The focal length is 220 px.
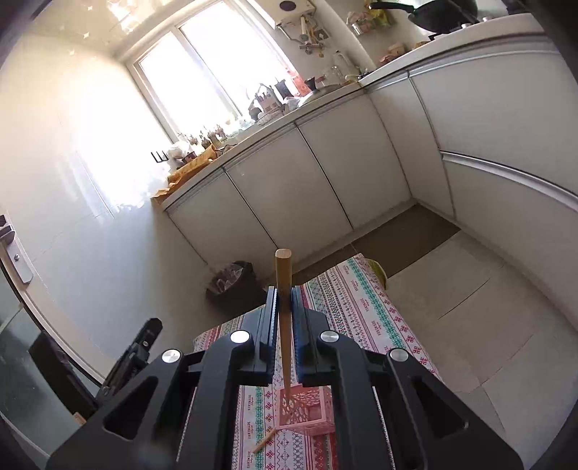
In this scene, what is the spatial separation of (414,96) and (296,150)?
22.87 inches

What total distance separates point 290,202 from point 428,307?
772mm

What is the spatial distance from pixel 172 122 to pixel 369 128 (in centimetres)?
146.1

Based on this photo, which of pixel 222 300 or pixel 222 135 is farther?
pixel 222 135

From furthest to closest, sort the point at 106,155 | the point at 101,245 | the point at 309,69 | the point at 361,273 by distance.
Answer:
1. the point at 309,69
2. the point at 106,155
3. the point at 101,245
4. the point at 361,273

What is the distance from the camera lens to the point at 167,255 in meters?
0.927

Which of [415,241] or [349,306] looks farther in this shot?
[415,241]

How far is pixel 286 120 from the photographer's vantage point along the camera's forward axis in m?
0.906

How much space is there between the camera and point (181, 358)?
0.199ft

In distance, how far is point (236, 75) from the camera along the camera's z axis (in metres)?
1.315

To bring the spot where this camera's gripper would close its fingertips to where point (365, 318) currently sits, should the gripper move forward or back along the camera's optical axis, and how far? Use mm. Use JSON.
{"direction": "forward", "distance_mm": 303}

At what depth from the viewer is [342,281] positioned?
0.559 metres

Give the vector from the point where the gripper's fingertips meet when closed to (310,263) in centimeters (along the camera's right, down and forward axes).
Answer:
(14.1, 9.8, 110.9)

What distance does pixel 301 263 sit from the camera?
1230 millimetres

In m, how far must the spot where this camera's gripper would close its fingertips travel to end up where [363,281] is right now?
0.436

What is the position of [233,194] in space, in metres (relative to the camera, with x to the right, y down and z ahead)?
(-0.248, -0.217, 1.045)

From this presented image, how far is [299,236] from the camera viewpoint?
3.801ft

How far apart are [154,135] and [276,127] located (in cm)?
101.1

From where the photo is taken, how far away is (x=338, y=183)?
1.049 m

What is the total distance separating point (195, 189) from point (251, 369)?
3.571 ft

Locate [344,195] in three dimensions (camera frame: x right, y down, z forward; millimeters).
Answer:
(296, -220, 1078)

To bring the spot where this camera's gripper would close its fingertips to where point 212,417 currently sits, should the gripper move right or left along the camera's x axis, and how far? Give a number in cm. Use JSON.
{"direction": "left", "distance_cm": 1.9}

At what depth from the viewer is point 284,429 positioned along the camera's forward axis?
0.232 metres

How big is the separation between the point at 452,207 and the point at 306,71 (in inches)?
49.76

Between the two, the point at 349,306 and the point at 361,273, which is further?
the point at 361,273

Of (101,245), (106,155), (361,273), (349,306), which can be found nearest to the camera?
(349,306)

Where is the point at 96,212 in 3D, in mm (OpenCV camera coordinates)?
(-711, -102, 612)
